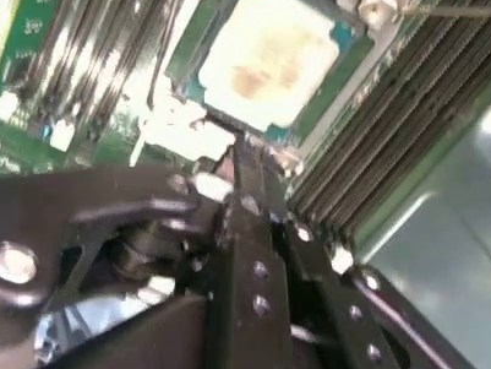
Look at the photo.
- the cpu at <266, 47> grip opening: 4 centimetres
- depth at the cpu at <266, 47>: 18 centimetres
